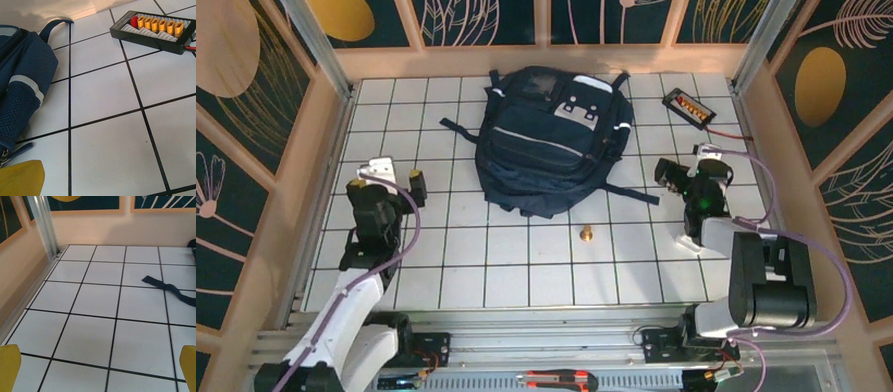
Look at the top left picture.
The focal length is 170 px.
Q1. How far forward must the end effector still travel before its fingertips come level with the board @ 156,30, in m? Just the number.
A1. 0.243

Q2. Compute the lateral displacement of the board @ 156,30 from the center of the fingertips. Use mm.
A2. right by 63

